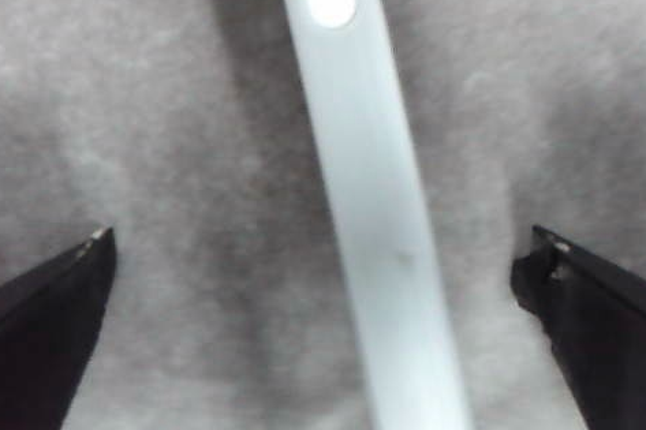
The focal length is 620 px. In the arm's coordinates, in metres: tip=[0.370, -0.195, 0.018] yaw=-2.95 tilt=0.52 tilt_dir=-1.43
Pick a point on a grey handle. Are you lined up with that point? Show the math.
Grey handle: at (351, 139)
Where the gripper would land: (320, 249)
Offset right in the image ≈ 0.005 m
Offset up in the image ≈ 0.022 m
Image right, in the arm's axes = (cos(yaw), sin(yaw)) = (cos(-2.95), sin(-2.95)) = (-0.982, -0.190)
Image up, in the arm's axes = (-sin(yaw), cos(yaw)) = (0.190, -0.982)
Move = offset right × image right + offset up × image up = 0.005 × (-0.982, -0.190) + 0.022 × (0.190, -0.982) = (-0.001, -0.023) m
Target = tip + move = (0.370, -0.195) + (-0.001, -0.023) = (0.369, -0.218) m
Length of the move = √((-0.001)² + (-0.023)²) = 0.023 m
Lined up (within 0.02 m)? 0.023 ≥ 0.02, so no
